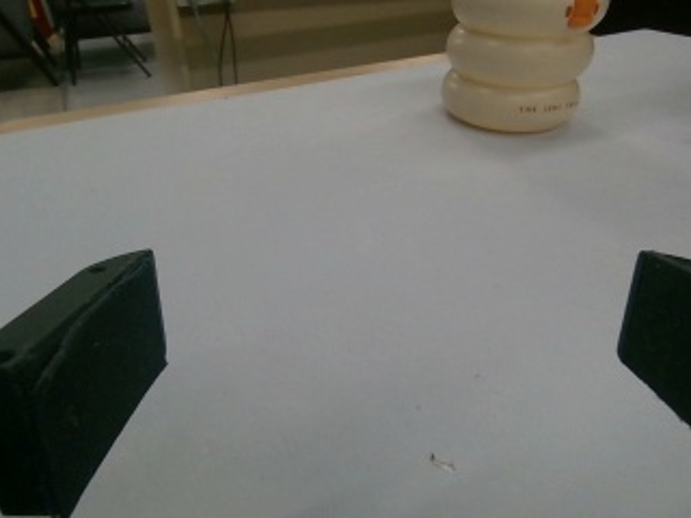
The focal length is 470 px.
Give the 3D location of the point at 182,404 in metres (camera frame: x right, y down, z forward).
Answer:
(-0.056, 0.050, 0.159)

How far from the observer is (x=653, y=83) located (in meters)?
0.451

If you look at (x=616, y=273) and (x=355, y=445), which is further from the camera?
(x=616, y=273)

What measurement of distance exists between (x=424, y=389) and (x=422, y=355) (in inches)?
0.62

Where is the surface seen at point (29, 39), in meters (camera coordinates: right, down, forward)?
(-1.893, -1.312, 2.767)

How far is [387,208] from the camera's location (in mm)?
264

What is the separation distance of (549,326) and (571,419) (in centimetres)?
4.4

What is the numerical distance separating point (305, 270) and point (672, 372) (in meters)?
0.155

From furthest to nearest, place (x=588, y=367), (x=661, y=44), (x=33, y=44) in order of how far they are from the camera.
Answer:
(x=33, y=44)
(x=661, y=44)
(x=588, y=367)

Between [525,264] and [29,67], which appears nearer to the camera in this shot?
[525,264]

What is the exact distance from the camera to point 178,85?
1.612 metres

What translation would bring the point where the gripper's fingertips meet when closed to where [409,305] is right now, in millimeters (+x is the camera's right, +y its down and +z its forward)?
(18, 18, 88)

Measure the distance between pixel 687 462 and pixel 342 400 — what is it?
10.8 centimetres

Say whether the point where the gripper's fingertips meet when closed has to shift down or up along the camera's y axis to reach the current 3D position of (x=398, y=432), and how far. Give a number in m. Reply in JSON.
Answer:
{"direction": "down", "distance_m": 0.054}

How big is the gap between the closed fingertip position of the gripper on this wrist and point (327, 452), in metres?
0.069

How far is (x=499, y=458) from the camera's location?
0.472 feet

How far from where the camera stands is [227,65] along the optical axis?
58.46 inches

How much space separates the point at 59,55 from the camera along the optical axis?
318.9 cm

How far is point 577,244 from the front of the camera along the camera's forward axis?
23.5 cm

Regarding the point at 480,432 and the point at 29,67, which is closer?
the point at 480,432

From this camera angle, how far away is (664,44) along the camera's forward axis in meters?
0.565

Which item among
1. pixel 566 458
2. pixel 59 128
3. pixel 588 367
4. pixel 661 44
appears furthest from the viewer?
pixel 661 44

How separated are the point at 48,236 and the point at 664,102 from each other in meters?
0.479

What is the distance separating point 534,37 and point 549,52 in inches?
0.56

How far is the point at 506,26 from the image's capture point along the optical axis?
305mm

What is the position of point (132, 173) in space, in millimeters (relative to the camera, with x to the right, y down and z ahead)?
(-135, -54, 297)

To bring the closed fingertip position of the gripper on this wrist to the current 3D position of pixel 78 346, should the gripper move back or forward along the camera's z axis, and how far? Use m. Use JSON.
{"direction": "back", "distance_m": 0.046}
